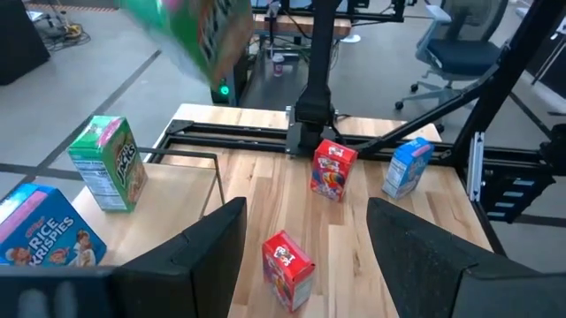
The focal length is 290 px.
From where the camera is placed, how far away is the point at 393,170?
1.975 ft

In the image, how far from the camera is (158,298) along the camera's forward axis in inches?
1.81

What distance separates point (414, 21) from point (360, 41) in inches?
49.89

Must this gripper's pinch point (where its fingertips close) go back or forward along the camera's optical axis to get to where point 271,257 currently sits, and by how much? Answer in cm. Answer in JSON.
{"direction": "forward", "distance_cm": 29.9}

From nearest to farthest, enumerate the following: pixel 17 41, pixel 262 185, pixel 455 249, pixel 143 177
pixel 455 249 → pixel 143 177 → pixel 262 185 → pixel 17 41

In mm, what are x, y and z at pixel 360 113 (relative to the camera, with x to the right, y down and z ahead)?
(619, -393, 2346)

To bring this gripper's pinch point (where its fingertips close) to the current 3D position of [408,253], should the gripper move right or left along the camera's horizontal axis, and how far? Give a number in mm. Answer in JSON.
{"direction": "right", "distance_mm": 24}

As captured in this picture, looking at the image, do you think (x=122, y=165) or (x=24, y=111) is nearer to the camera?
(x=122, y=165)

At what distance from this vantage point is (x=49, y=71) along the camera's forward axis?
280.8 centimetres

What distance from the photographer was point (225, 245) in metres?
0.077

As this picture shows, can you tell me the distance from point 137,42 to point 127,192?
12.013 ft

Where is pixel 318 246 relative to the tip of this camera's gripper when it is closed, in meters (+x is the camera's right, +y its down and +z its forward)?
(0.055, 0.143, 0.438)

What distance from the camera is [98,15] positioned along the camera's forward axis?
401.5cm

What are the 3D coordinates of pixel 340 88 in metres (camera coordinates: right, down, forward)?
(0.515, -0.667, 2.627)

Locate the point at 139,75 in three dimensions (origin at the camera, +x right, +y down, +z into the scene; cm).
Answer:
(-144.1, -85.2, 282.0)

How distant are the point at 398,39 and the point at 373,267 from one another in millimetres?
3738

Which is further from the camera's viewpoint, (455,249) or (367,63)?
(367,63)

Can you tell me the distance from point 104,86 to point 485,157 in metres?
3.004

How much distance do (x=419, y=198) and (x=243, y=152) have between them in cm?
43.2

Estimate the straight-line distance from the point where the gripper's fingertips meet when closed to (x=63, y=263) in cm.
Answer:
32.5

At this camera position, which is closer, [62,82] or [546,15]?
[546,15]

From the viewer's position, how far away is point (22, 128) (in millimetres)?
2157

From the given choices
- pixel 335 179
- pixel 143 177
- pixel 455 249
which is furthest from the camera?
pixel 335 179

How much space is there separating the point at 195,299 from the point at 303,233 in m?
0.522

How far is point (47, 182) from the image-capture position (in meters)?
1.778

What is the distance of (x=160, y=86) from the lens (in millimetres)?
2680

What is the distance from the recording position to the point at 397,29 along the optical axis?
12.639 feet
